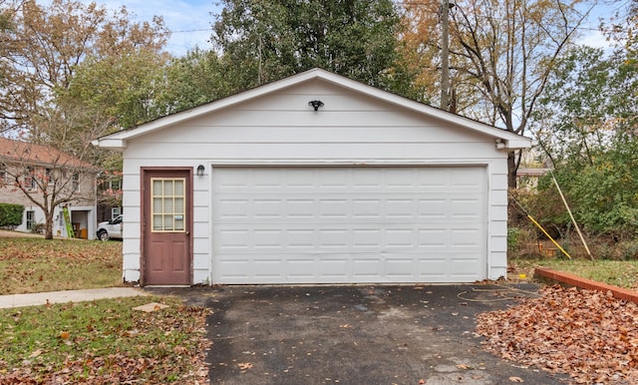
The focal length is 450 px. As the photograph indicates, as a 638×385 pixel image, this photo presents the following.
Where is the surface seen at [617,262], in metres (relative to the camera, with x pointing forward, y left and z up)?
(10.09, -6.64, -1.56)

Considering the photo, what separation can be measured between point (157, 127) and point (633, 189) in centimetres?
1364

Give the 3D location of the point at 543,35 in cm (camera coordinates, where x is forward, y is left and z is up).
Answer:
(1881, -932, 651)

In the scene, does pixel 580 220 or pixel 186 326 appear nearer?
pixel 186 326

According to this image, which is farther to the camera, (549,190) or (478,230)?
(549,190)

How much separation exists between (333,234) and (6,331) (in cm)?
494

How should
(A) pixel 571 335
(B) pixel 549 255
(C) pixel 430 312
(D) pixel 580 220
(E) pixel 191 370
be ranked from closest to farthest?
(E) pixel 191 370
(A) pixel 571 335
(C) pixel 430 312
(B) pixel 549 255
(D) pixel 580 220

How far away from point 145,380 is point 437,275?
18.7 feet

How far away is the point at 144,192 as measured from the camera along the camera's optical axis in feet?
25.8

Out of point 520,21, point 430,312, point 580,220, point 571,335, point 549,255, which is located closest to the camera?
point 571,335

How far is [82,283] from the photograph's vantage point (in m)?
8.07

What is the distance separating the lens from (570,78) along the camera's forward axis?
56.0ft

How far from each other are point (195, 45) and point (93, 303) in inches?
794

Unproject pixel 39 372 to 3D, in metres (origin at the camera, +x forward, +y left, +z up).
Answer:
(3.98, 2.46, -1.58)

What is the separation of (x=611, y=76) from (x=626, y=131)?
2.39 metres

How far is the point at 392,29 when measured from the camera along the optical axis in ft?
56.3

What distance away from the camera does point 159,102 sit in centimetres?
2217

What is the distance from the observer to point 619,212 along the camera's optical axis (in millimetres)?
13180

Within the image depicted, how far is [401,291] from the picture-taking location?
758 cm

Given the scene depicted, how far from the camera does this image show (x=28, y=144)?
1714 centimetres

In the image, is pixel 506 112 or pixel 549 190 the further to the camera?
pixel 506 112

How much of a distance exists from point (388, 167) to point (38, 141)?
14.9 metres

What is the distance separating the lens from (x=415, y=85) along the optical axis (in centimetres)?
1802
